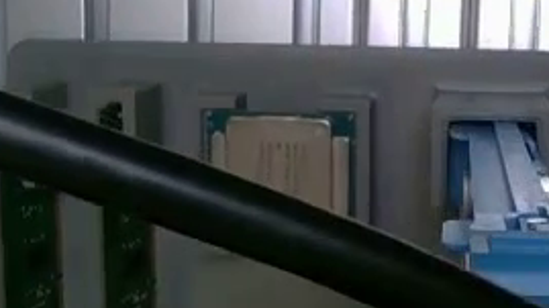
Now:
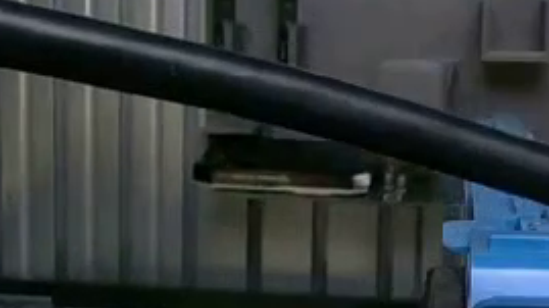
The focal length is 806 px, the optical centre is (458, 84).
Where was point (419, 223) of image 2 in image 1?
out of view
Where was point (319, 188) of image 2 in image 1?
out of view
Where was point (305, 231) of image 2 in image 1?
out of view
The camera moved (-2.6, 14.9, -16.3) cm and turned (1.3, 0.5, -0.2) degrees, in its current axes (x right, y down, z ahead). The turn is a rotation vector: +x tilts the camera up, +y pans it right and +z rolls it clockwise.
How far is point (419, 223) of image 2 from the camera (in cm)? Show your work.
In image 1: out of view, so can't triangulate
Depth ~ 47.9 cm
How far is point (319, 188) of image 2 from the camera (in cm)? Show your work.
In image 1: out of view, so can't triangulate
Depth ~ 39.6 cm
